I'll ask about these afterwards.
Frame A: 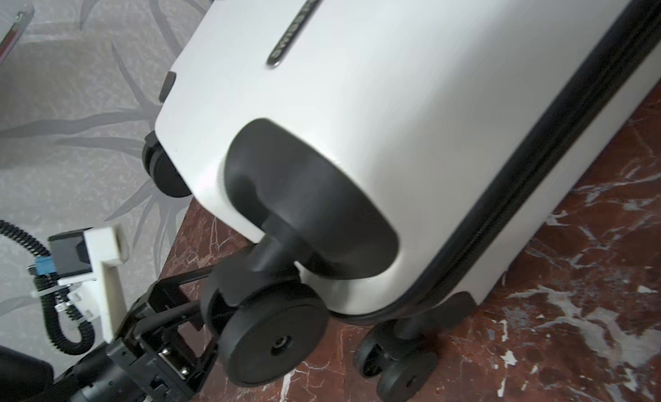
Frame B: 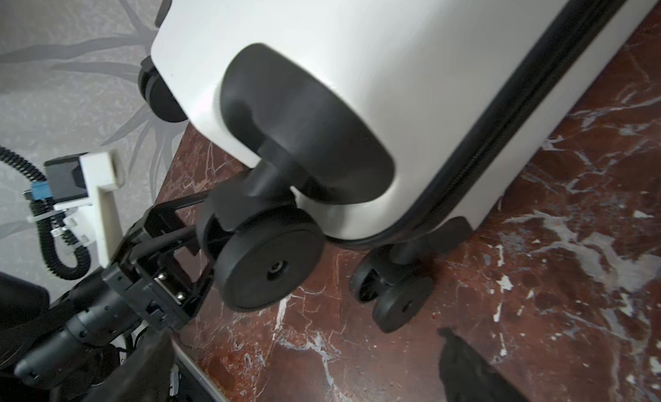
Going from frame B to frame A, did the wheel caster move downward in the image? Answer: yes
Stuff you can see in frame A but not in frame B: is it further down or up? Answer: up
